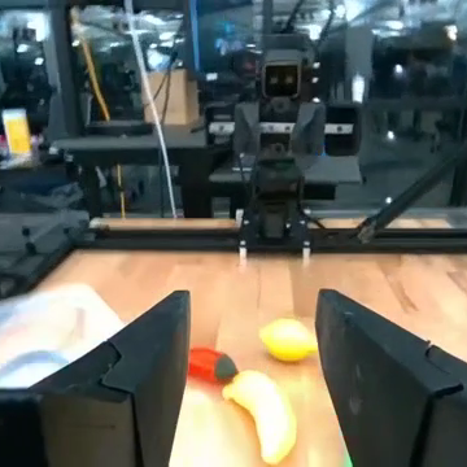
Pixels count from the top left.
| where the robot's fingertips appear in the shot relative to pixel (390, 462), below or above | above |
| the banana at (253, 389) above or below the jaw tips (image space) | below |
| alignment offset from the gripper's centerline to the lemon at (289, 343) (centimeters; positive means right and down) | (6.4, 19.7) |
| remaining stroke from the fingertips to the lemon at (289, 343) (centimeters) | 27.8 |
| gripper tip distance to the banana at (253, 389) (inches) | 11.5 |
